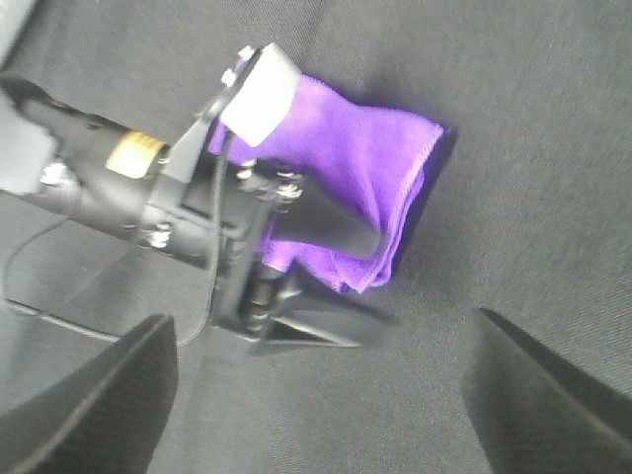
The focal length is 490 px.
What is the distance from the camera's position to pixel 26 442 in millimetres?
67

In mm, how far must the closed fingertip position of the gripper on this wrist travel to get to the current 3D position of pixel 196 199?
148

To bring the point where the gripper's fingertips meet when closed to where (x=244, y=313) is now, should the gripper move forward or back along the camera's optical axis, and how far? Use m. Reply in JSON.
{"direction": "forward", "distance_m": 0.122}

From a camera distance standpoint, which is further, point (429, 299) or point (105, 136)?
point (429, 299)

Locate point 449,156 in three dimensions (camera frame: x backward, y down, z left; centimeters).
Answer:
(-34.7, -4.4, -9.4)

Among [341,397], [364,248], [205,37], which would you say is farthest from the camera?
[205,37]

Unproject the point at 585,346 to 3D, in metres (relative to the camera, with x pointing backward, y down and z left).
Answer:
(-0.313, 0.079, -0.168)

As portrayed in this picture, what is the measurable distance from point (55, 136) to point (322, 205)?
13.9 cm

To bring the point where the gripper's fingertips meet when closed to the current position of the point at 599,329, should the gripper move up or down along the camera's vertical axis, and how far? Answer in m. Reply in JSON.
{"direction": "down", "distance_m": 0.037}

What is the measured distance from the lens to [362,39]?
0.37m

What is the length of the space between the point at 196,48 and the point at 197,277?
19.5 centimetres

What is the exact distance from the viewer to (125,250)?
444 millimetres

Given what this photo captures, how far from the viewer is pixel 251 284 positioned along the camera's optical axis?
245 millimetres

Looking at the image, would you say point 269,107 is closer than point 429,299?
Yes

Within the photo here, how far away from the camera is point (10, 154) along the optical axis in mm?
232

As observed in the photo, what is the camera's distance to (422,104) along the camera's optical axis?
35.5cm

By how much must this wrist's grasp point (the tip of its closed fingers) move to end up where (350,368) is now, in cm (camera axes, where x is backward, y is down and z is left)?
(-24.5, 7.9, -2.5)

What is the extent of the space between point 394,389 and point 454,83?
0.722 feet

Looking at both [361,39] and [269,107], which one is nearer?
[269,107]

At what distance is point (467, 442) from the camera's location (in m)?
0.33

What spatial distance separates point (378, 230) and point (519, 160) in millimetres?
104

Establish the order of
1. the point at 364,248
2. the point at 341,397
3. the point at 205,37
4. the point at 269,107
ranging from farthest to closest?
1. the point at 205,37
2. the point at 341,397
3. the point at 364,248
4. the point at 269,107

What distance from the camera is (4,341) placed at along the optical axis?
1.613 feet

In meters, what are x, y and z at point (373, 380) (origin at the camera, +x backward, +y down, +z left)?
(-0.358, 0.116, -0.042)

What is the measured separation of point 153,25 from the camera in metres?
0.44

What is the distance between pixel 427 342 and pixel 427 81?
185mm

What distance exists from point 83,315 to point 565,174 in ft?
1.36
